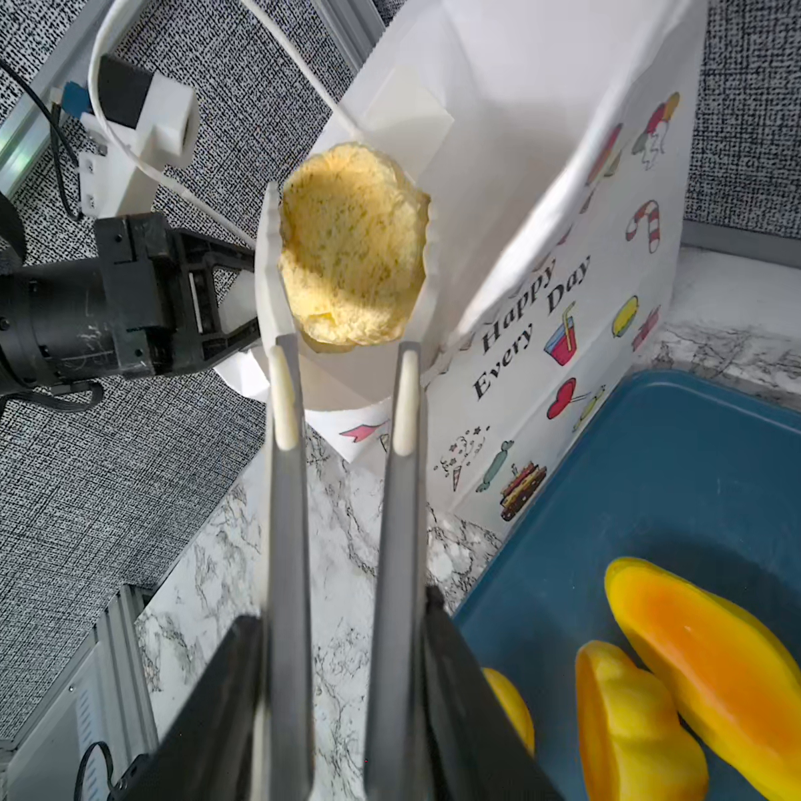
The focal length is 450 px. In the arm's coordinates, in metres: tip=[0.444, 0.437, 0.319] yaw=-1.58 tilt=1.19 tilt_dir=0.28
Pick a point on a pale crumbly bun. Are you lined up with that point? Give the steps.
Pale crumbly bun: pixel (354, 249)
Where the gripper would land if it went straight down: (339, 644)
Gap right in the picture ≈ 0.008 m
Gap up in the picture ≈ 0.111 m
Picture right, in the arm's axes = (cos(yaw), sin(yaw)) = (cos(-1.58), sin(-1.58)) = (-0.009, -1.000)
Picture up, in the arm's axes = (-sin(yaw), cos(yaw)) = (1.000, -0.009)
Move = gap right × picture right + gap up × picture up = 0.008 × (-0.009, -1.000) + 0.111 × (1.000, -0.009) = (0.111, -0.009) m
New position = tip + move = (0.444, 0.437) + (0.111, -0.009) = (0.555, 0.428) m
Length of the move = √(0.111² + (-0.009)²) = 0.111 m
Lined up (within 0.02 m)? 0.111 ≥ 0.02, so no
